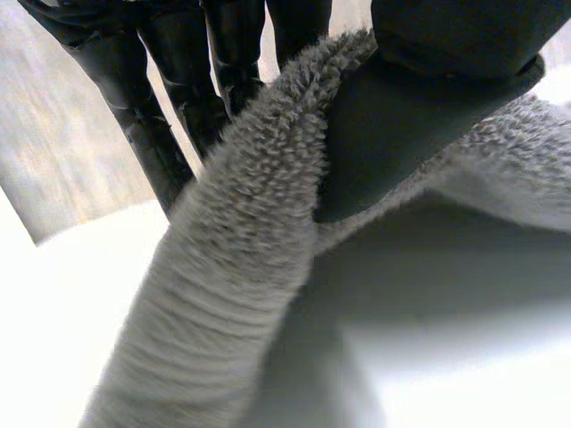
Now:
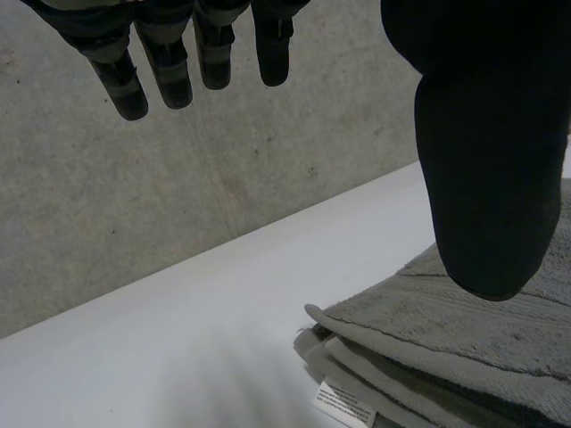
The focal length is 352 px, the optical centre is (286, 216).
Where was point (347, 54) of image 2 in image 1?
out of view
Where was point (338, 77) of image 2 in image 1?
out of view
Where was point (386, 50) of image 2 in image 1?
out of view
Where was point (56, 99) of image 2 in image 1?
out of view
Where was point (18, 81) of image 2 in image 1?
out of view
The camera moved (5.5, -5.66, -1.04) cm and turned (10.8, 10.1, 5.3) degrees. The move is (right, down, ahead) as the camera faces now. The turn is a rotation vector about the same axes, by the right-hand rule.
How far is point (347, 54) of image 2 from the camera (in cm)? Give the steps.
In image 1: out of view, so can't triangulate
Estimated depth ≈ 79.6 cm
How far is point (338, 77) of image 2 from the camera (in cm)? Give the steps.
In image 1: out of view, so can't triangulate
Estimated depth ≈ 79.2 cm
